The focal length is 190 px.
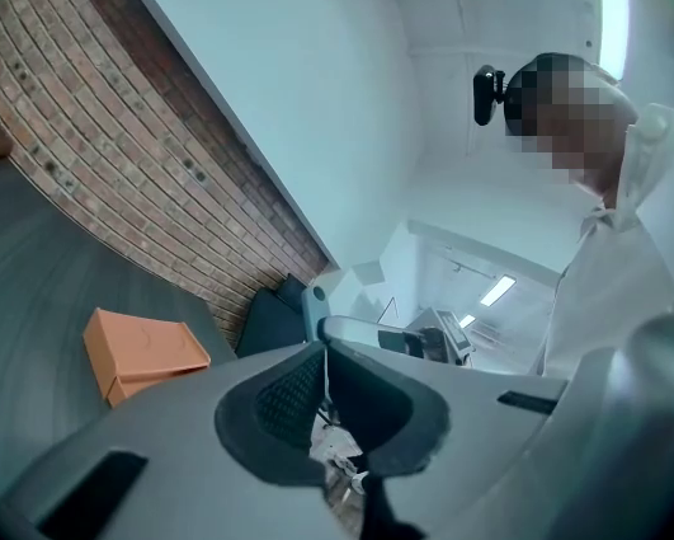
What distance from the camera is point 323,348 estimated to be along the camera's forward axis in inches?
4.20

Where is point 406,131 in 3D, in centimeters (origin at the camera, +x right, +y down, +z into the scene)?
(63.6, -118.9, 139.0)

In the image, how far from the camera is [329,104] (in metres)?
0.74

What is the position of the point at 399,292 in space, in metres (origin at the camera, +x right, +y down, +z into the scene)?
(1.040, 0.390, 3.174)

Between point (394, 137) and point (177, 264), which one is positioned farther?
point (394, 137)

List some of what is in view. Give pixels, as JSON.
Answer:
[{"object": "box", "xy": [140, 355]}]

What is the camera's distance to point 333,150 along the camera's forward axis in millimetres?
895

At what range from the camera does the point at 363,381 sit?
84mm

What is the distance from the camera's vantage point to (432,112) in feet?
4.59

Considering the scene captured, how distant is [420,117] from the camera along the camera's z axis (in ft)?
4.86

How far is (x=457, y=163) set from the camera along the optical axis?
5.355 feet

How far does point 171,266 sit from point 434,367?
0.92 m

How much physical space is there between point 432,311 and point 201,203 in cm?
84.4

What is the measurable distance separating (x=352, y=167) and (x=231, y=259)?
0.87 m

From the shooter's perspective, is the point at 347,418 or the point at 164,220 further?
the point at 164,220

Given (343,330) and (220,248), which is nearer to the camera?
(343,330)

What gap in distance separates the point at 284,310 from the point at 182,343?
29.08 inches

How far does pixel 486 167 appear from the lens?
4.859 feet
